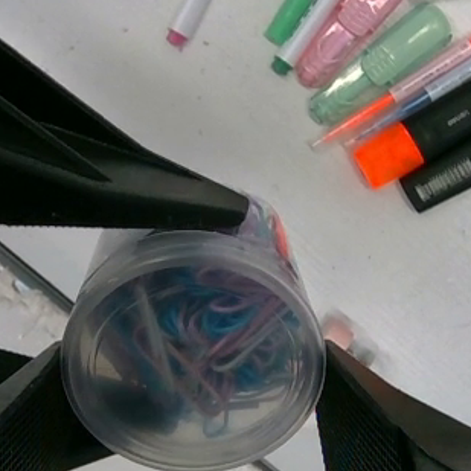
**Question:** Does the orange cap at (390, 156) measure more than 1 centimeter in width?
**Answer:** yep

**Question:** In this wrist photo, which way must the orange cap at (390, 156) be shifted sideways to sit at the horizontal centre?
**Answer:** left

